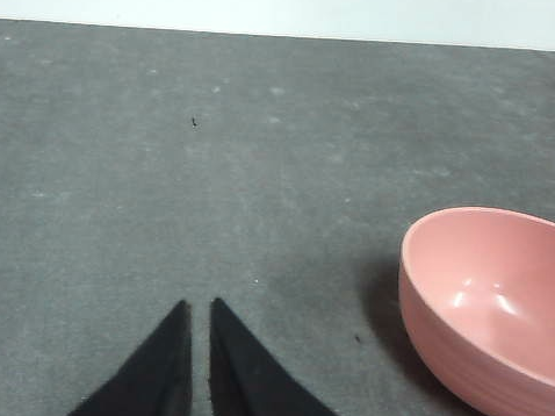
The approach depth from the fingertips to the red bowl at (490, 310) is about 14.2 cm.
The side-to-side move that centers the gripper on the red bowl is 15.6 cm right.
